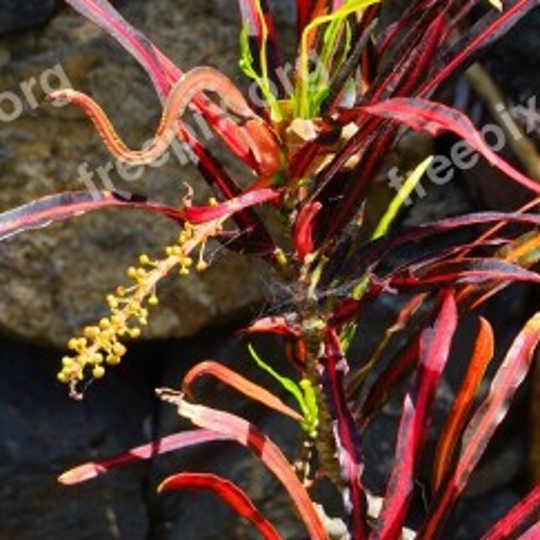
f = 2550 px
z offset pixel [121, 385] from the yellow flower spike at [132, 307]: 65 cm.
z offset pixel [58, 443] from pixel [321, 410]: 50 cm.
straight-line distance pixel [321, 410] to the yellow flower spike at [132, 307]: 16 cm.
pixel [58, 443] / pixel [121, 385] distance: 6 cm.
